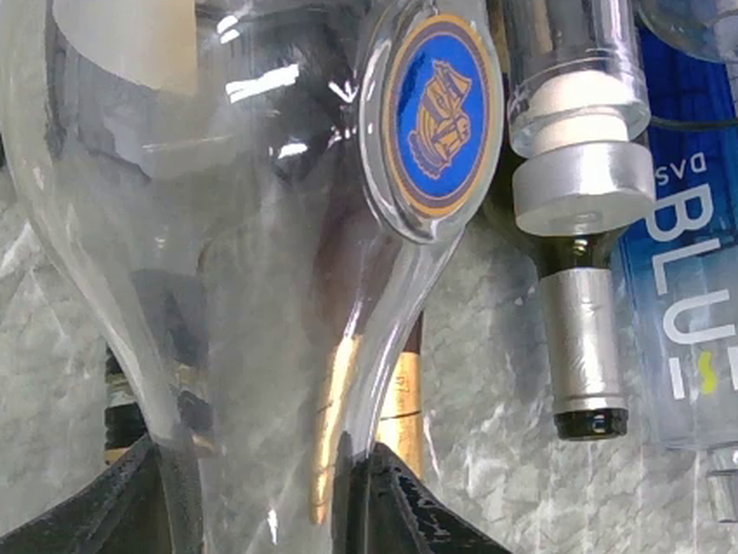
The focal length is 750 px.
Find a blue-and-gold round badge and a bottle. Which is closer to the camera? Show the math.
Blue-and-gold round badge: pixel (436, 110), depth ~ 11.1 cm
Bottle: pixel (726, 353), depth ~ 31.7 cm
Depths: 11.1 < 31.7
Closer: blue-and-gold round badge
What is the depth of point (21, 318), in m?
0.270
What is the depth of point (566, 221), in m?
0.190
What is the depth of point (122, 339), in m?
0.115
